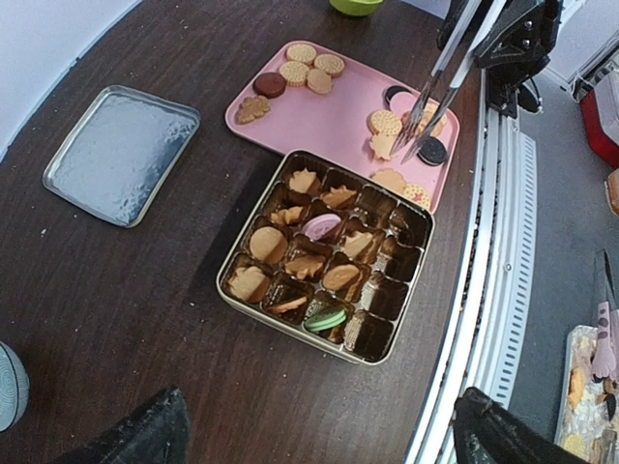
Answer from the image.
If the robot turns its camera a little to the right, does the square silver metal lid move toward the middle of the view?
No

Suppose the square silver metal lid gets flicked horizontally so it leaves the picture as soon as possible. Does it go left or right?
Left

